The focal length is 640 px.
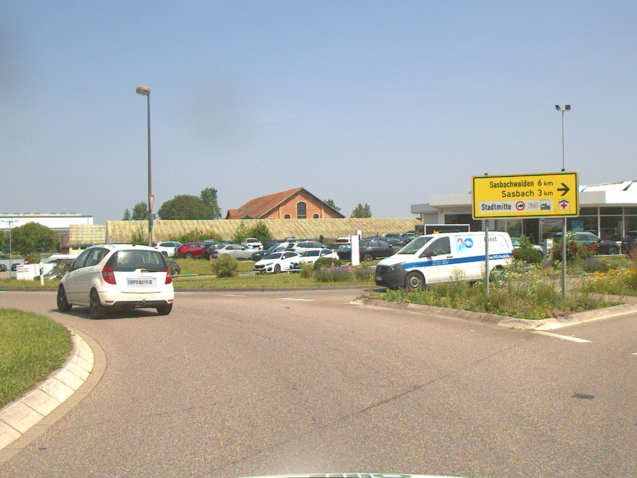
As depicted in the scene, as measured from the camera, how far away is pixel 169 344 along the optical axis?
9.88 m

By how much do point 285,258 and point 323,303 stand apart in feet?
93.8

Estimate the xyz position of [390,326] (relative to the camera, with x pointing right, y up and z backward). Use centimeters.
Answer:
(135, -157, -1208)

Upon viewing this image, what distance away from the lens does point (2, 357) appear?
7865mm

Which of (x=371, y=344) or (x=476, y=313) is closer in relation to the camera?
(x=371, y=344)

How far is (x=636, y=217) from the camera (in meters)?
69.3

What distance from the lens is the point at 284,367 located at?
8.03 meters

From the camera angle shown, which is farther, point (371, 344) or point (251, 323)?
point (251, 323)

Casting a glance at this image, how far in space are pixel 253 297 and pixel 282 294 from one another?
116cm

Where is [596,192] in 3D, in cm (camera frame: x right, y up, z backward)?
(2374, 381, -5454)

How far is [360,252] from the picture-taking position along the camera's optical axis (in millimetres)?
47714

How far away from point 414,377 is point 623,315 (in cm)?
792

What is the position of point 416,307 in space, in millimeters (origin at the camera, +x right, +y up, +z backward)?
(2359, -1572, -15460)

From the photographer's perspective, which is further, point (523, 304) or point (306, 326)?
point (523, 304)

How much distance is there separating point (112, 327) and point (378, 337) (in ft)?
16.8

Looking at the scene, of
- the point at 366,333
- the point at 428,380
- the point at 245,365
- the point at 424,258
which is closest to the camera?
the point at 428,380

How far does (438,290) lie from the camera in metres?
17.4

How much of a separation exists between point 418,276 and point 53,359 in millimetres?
15116

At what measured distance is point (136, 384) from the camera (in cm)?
698

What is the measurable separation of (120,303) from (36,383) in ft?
24.3

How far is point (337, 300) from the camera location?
59.8ft

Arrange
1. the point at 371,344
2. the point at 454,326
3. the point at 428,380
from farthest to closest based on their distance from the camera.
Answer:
the point at 454,326 → the point at 371,344 → the point at 428,380

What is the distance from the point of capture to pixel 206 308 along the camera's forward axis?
16.1m
